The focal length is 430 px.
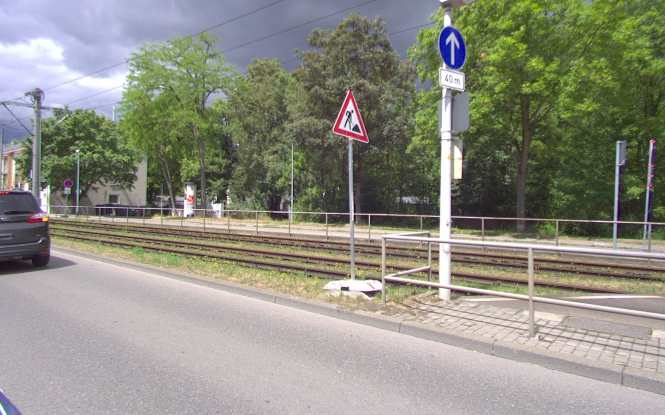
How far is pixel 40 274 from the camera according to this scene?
27.8ft

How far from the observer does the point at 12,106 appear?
25.7 meters

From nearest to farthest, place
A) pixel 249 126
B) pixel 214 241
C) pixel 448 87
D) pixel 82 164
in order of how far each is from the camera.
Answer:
pixel 448 87 < pixel 214 241 < pixel 249 126 < pixel 82 164

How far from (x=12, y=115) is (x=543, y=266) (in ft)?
97.1

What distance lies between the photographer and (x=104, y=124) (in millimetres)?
52075

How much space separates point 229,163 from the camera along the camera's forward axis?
47794 millimetres

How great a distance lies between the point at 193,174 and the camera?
49.1m

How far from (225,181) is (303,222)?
20565 mm

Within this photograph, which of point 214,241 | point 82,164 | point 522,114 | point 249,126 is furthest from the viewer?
point 82,164

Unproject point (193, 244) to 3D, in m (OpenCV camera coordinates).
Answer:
(-4.91, 1.26, 15.35)

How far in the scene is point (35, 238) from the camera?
27.3ft

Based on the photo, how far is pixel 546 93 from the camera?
17.4 m

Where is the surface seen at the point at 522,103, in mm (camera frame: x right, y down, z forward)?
(8492, -4514, 18855)

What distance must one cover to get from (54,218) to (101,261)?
1.66 m

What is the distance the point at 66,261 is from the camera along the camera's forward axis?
10.2 meters

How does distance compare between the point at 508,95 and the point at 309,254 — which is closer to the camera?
the point at 309,254

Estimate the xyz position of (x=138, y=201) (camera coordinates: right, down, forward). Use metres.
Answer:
(-26.53, -0.80, 58.93)

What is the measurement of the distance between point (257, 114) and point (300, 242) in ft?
75.2

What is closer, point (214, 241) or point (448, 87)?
point (448, 87)

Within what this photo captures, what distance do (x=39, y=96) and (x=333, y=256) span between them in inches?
972

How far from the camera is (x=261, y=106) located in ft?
115

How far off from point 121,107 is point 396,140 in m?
21.3

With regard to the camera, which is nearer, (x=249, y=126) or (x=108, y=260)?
(x=108, y=260)
